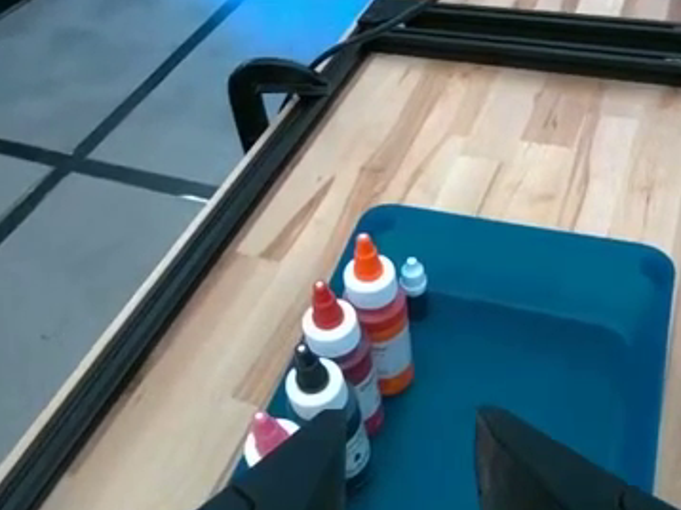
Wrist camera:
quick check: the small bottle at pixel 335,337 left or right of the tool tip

Left

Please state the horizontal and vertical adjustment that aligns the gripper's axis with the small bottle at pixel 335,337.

Left 0.021 meters, down 0.050 meters

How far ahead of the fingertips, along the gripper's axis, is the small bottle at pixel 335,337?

Approx. 0.183 meters

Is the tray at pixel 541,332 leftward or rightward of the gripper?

Right

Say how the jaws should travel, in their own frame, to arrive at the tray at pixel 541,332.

Right 0.109 meters, down 0.083 meters, forward 0.284 meters

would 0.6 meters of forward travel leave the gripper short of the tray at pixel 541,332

No

